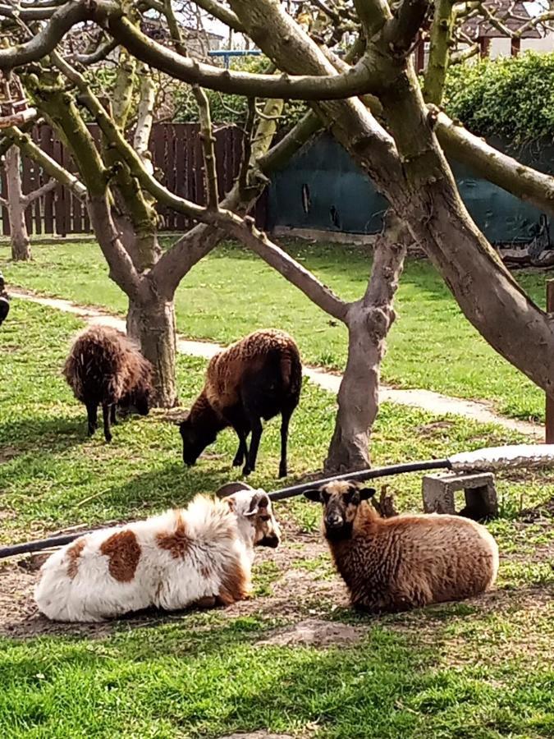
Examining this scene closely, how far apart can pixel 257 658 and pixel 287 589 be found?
146 centimetres

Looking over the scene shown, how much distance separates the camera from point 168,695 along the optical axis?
205 inches

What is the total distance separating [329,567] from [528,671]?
7.45 feet

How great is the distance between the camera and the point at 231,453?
11094mm

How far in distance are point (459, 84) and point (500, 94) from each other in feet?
5.84

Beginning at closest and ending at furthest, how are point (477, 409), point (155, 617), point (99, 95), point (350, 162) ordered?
1. point (155, 617)
2. point (477, 409)
3. point (99, 95)
4. point (350, 162)

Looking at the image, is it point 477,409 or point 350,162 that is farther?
point 350,162

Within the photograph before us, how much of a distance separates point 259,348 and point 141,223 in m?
3.48

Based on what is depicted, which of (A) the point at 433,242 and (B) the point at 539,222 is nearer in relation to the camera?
(A) the point at 433,242

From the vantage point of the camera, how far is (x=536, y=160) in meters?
22.6

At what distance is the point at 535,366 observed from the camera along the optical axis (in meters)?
4.57

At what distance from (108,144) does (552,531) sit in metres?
5.80

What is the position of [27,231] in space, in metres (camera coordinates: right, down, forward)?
(-6.72, -3.72, 31.83)

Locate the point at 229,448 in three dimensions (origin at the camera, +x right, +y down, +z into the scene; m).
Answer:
(-0.45, 0.76, 11.28)

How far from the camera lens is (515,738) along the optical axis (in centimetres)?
455

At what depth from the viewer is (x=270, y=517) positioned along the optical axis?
7297mm

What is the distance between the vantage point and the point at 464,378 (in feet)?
44.0

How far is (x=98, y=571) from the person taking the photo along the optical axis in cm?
668

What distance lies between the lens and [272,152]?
11.1 m

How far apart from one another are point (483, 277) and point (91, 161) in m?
7.93

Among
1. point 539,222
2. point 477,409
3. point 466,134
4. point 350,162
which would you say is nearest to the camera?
point 466,134

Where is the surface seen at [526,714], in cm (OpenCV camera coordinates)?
(101, 140, 479)
